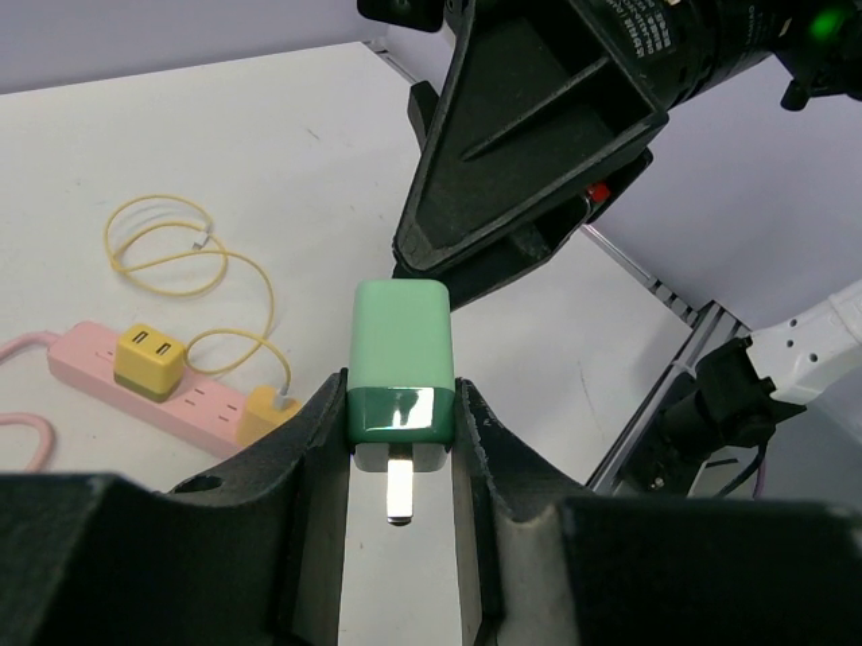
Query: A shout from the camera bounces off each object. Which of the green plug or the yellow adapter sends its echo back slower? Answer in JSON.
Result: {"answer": "the yellow adapter"}
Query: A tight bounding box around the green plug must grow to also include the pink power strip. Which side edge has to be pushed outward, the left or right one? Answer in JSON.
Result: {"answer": "left"}
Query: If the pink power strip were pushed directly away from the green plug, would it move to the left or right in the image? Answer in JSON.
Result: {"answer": "left"}
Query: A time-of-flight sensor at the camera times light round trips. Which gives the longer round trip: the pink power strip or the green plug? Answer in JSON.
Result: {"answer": "the pink power strip"}
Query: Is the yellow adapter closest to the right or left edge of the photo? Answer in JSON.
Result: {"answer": "left"}
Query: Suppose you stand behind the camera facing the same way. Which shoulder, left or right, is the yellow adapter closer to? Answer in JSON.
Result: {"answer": "left"}
